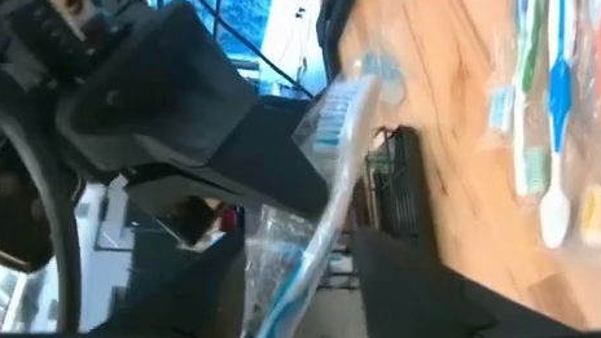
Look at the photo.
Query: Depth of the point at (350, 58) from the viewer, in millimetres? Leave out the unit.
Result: 629
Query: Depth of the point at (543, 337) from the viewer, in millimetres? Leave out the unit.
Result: 49
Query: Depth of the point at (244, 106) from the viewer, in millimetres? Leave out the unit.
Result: 132
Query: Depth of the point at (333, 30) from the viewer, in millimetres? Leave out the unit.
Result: 676
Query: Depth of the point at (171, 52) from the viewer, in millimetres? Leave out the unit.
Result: 134
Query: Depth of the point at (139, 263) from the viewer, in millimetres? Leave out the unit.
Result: 4005
